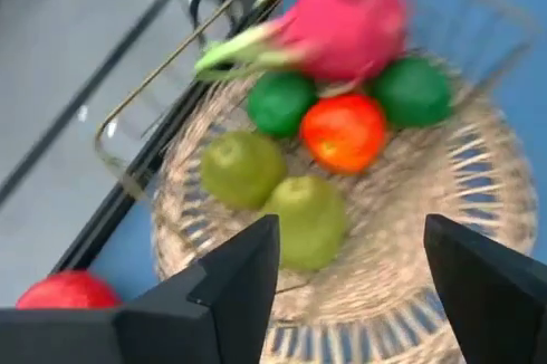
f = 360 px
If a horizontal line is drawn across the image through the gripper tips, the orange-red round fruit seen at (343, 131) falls above it.
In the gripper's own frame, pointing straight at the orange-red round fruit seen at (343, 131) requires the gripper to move down.
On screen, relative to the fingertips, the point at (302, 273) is lower.
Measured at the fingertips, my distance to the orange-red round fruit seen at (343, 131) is 0.212 m.
